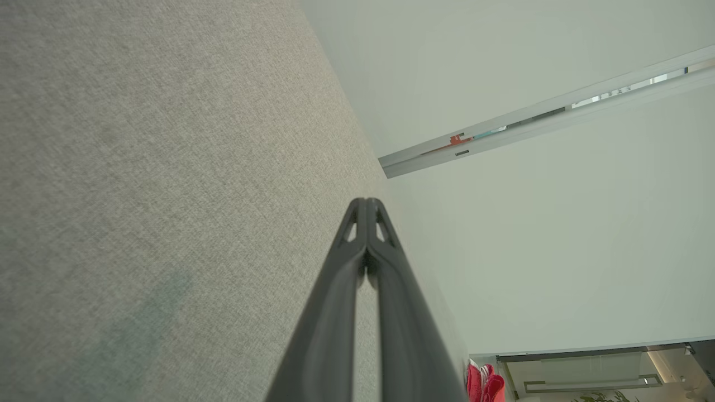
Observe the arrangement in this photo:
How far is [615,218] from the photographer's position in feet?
2.399

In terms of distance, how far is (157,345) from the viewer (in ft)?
0.404

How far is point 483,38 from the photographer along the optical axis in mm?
587

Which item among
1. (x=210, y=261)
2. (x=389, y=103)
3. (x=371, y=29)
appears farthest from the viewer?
(x=389, y=103)

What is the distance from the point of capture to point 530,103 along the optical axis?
63.3 centimetres

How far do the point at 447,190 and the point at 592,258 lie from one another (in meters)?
0.505

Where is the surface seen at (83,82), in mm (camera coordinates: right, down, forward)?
(-130, -51, 121)

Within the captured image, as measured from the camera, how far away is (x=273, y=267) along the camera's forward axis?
0.190 m

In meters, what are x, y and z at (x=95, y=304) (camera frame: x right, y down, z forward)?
(-0.110, 0.048, 0.108)

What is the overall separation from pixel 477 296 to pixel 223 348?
104.7 cm

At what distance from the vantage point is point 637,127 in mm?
607

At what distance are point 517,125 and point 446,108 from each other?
18.2 centimetres

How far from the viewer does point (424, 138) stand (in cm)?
73.7

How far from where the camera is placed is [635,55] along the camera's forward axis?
0.537 m

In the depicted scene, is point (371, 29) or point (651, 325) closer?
point (371, 29)

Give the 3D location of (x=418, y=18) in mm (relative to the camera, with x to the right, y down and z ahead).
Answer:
(133, -383, 596)

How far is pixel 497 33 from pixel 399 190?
1.518 ft

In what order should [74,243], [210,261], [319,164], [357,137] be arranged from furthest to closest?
[357,137] → [319,164] → [210,261] → [74,243]

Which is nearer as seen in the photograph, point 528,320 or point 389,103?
point 389,103

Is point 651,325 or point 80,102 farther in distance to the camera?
point 651,325

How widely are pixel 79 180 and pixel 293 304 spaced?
0.143 meters

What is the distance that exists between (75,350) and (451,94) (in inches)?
28.51

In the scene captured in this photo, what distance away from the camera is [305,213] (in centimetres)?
23.3
